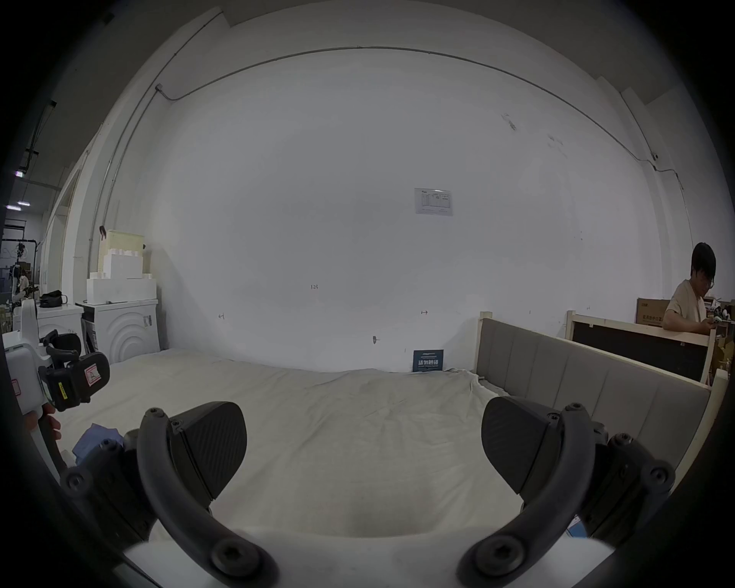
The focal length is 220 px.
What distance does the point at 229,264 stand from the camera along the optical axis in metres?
1.180

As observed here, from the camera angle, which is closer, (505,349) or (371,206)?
(505,349)

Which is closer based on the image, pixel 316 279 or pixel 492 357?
pixel 492 357

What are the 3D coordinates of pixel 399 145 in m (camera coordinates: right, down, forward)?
(0.198, -0.930, 1.140)

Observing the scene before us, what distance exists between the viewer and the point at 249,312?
118.5 centimetres

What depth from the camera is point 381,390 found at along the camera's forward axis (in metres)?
0.902

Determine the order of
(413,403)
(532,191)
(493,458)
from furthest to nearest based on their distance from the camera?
(532,191)
(413,403)
(493,458)

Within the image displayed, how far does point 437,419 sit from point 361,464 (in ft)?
1.057

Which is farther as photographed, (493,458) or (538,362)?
(538,362)

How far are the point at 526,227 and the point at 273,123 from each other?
1.894 meters

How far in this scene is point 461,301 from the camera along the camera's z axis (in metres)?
1.172

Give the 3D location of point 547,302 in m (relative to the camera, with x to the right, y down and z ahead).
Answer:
(1.240, 0.059, 1.163)

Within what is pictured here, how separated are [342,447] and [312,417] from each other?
18.5 cm

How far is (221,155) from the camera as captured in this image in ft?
3.778

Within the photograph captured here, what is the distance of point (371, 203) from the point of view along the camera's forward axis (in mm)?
1159

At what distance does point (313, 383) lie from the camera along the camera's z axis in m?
0.946

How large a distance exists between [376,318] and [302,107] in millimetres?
1567

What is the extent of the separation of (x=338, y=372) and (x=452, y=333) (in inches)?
26.59

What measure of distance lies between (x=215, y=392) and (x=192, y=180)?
1547 millimetres

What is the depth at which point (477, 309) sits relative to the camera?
117.2 cm

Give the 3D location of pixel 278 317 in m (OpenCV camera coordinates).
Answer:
(-0.520, 0.135, 1.184)

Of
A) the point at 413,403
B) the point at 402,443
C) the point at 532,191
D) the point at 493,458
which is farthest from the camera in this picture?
the point at 532,191

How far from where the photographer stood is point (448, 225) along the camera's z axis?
1.158 metres
